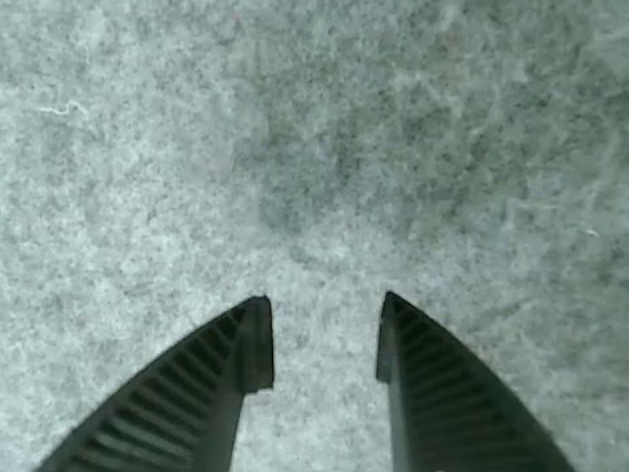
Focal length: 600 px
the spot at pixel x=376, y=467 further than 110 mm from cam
Yes
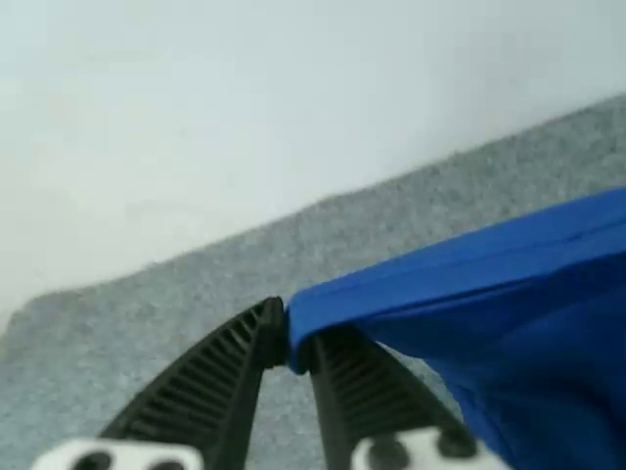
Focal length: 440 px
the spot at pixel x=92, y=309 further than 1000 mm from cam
No
